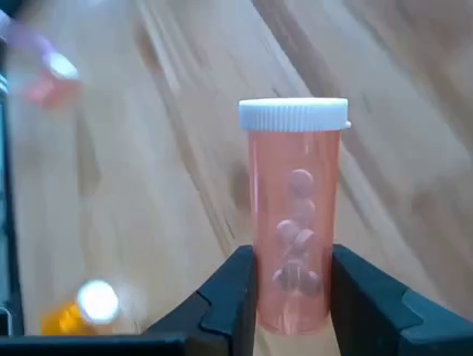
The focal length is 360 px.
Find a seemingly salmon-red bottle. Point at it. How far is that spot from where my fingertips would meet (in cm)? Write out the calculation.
Where the fingertips would meet: at (294, 259), depth ~ 10.9 cm
Seemingly salmon-red bottle: at (294, 215), depth ~ 8.8 cm
Forward = object depth - fingertip depth = 8.8 - 10.9 = -2.1 cm
Right of the fingertips ~ -0.2 cm
Down from the fingertips ~ -1.4 cm
Straight-line distance = sqrt(forward**2 + right**2 + down**2) = sqrt((-2.1)**2 + (-0.2)**2 + (-1.4)**2) = 2.5 cm
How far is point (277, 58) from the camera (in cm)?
22.6
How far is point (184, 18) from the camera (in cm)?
28.8
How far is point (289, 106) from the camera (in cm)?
8.1
